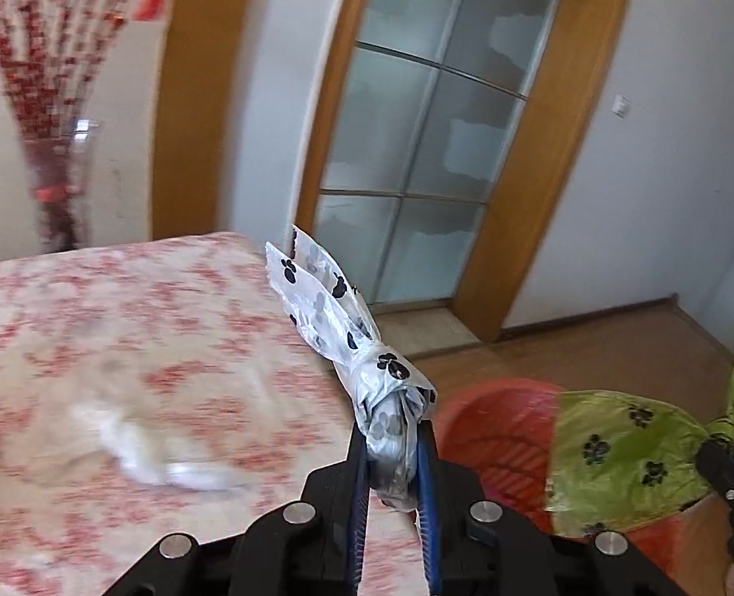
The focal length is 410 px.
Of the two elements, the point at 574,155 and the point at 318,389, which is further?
the point at 574,155

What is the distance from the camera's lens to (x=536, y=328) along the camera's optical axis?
198.6 centimetres

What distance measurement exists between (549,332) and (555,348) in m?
0.144

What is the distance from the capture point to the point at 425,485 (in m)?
0.085

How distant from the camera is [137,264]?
1.393ft

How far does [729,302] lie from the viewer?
3.188 m

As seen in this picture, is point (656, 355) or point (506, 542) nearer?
point (506, 542)

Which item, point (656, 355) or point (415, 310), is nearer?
point (415, 310)

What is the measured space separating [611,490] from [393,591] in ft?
0.461

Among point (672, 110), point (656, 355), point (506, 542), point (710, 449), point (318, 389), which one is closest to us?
point (506, 542)

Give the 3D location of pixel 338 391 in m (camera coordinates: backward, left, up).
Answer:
(-0.334, 0.024, -0.078)

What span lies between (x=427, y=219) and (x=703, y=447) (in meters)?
1.538

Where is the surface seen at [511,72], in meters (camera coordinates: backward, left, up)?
(-1.368, -0.552, 0.914)

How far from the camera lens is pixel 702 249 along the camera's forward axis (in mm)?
2781

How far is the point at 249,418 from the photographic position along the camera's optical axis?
28.7cm

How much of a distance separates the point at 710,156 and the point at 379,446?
3173 millimetres

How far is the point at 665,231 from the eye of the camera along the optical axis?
84.50 inches

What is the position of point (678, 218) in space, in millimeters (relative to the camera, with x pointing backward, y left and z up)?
(-2161, -2124, 606)

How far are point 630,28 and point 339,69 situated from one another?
1.246 m

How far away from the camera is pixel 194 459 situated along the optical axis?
0.224 metres

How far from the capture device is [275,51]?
0.751 m

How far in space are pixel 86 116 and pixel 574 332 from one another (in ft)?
7.854

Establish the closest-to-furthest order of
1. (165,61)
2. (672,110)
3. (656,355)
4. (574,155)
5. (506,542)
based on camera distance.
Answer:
1. (506,542)
2. (165,61)
3. (574,155)
4. (672,110)
5. (656,355)
